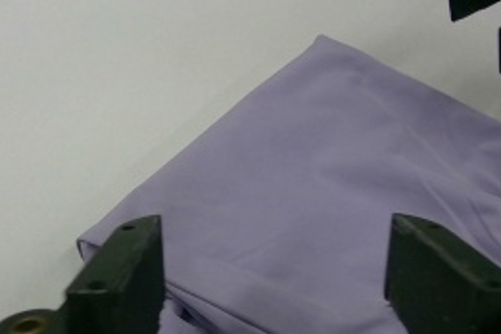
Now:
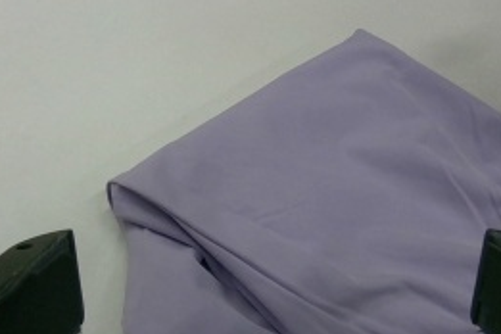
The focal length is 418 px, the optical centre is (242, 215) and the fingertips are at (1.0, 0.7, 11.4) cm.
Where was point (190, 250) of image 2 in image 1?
[169, 303]
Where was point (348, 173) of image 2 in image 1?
[323, 196]
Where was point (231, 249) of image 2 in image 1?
[208, 299]
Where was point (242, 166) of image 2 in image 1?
[214, 203]
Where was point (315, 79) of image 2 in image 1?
[280, 97]
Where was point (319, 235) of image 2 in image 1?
[299, 269]
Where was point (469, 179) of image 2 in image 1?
[446, 186]
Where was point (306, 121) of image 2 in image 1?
[275, 145]
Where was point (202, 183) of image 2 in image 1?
[174, 228]
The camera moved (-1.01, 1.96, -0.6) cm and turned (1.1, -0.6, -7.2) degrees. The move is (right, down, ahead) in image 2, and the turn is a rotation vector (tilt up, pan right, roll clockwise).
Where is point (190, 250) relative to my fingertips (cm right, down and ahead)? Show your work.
Same point in image 1: (169, 303)
Lens distortion: small
Corrected for the turn = (169, 303) rotated by (-1.1, 0.6, 7.2) degrees = (162, 302)
Parallax in y = 302 − 250 = 52 px
Pixels from centre = 302 − 215 = 87 px
Depth = (focal length × move down − pixels from centre × move ahead) ÷ parallax = (418 × 1.96 − 87 × (-0.6)) ÷ 52 = (819.28 − (-52.2)) ÷ 52 = 871.48 ÷ 52 = 16.8 cm
Right of the camera = (x − centre x) × depth ÷ focal length = (190 − 242) × 16.8 ÷ 418 = -2.1 cm
Down from the camera = (y − centre y) × depth ÷ focal length = (250 − 215) × 16.8 ÷ 418 = 1.4 cm
Offset = (right, down, depth) − fingertips = (-2.1, 1.4, 16.8) − (1.0, 0.7, 11.4) = (-3.1, 0.7, 5.4) cm
Is that point where the fingertips would close? no
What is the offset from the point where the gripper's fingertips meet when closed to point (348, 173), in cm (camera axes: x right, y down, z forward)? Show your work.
Same point in image 1: (323, 196)
Lens distortion: small
Corrected for the turn = (323, 196) rotated by (-1.1, 0.6, 7.2) degrees = (329, 215)
Parallax in y = 215 − 173 = 42 px
Pixels from centre = 215 − 215 = 0 px
Depth = (focal length × move down − pixels from centre × move ahead) ÷ parallax = (418 × 1.96 − 0 × (-0.6)) ÷ 42 = (819.28 − 0) ÷ 42 = 819.28 ÷ 42 = 19.5 cm
Right of the camera = (x − centre x) × depth ÷ focal length = (348 − 242) × 19.5 ÷ 418 = 4.9 cm
Down from the camera = (y − centre y) × depth ÷ focal length = (173 − 215) × 19.5 ÷ 418 = -2.0 cm
Offset = (right, down, depth) − fingertips = (4.9, -2.0, 19.5) − (1.0, 0.7, 11.4) = (3.9, -2.7, 8.1) cm
Is that point where the fingertips would close? no
